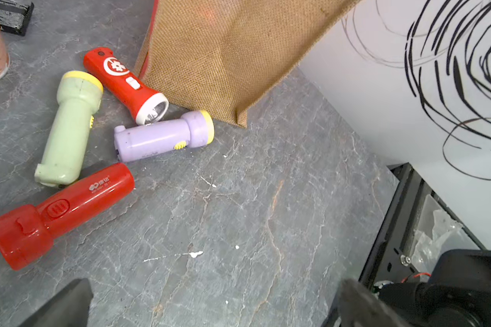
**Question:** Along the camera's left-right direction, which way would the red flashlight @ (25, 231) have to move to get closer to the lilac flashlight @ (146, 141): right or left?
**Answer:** right

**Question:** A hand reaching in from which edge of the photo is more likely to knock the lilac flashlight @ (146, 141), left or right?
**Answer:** left

